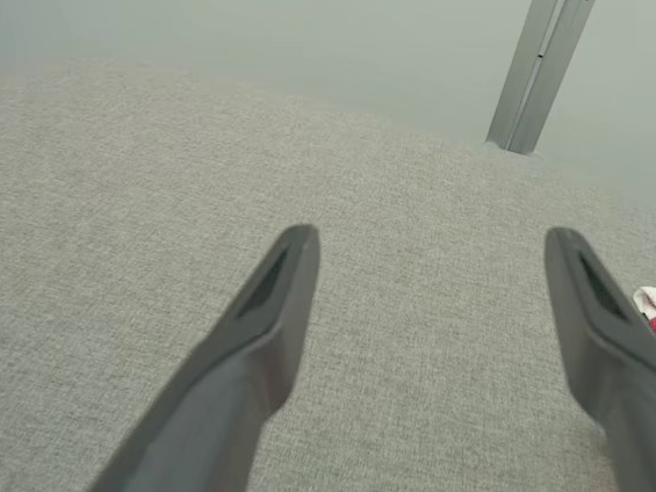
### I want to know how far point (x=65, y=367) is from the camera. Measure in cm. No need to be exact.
Around 24 cm

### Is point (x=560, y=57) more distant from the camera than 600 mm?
Yes

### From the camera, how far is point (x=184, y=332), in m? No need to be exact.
Around 0.26 m

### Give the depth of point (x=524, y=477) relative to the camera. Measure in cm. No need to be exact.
Around 22 cm

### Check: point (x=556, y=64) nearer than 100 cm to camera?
Yes

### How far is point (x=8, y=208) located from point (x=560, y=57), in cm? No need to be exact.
Around 67 cm

